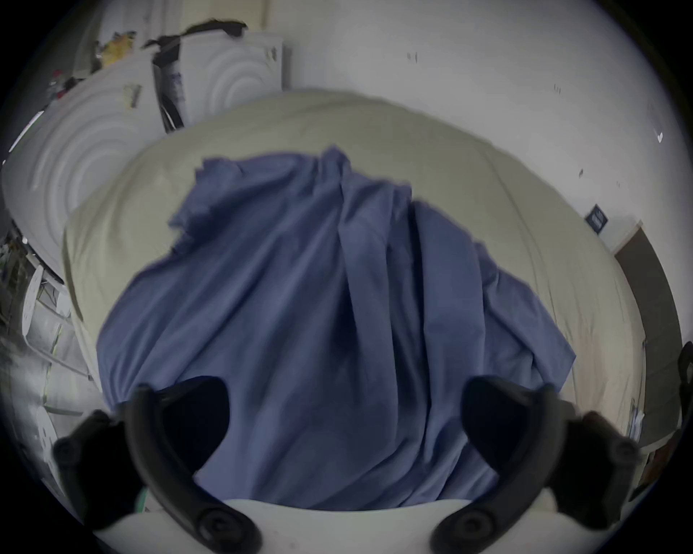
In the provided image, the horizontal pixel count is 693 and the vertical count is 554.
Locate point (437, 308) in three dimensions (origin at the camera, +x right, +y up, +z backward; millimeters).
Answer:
(62, -21, -130)

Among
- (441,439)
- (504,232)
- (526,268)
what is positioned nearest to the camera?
(441,439)

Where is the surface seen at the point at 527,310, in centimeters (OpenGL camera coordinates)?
(18.8, -3.4, -15.8)

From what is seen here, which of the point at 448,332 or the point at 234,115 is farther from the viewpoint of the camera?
the point at 234,115

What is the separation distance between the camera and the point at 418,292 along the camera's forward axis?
0.143 metres

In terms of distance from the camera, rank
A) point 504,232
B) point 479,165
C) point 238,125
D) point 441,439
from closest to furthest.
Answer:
1. point 441,439
2. point 504,232
3. point 238,125
4. point 479,165

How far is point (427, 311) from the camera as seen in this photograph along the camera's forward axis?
0.429ft

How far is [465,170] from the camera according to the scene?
0.306 m

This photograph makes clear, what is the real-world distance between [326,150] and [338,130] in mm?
102

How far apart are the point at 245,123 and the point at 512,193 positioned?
0.559 m

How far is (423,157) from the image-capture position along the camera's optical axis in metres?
0.295

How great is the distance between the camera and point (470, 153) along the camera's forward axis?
1.259 feet

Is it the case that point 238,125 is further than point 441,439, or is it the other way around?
point 238,125

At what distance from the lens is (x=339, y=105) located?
1.373ft

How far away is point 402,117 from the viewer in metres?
0.447

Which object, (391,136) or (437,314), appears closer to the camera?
(437,314)

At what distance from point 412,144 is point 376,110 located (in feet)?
0.778

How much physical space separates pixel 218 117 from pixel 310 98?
26.8cm

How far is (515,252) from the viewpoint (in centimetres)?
20.9

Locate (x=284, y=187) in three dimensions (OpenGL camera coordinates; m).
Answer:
(-0.066, 0.095, -0.197)

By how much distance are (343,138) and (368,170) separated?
0.107 metres

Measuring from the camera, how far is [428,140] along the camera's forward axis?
0.361m

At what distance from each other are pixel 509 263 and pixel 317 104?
550mm
